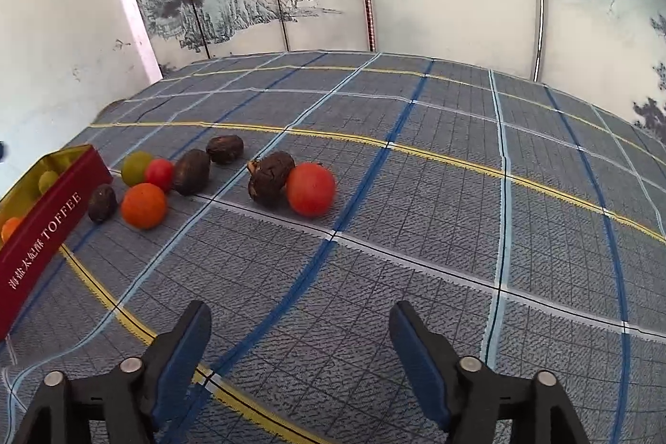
1. If the brown fruit @ column 191, row 169 were slid sideways to the farther side edge of the photo, which edge would it reach, right or left?
right
2. From which side should air be blown at the orange fruit @ column 143, row 206 to move it toward the photo's middle, right or left?
left
3. Mirror this picture across its horizontal midline: is the orange fruit @ column 143, row 206 now right or left of centre?
left
4. Going left to right through the image, is the red fruit @ column 310, row 186 the first of the brown fruit @ column 191, row 169 and the red fruit @ column 310, row 186 you would count?
no
5. If the red fruit @ column 310, row 186 were shoved sideways into the green fruit @ column 135, row 162, which side of the red fruit @ column 310, row 186 would take the hit, left or right, as the camera sees it?
left
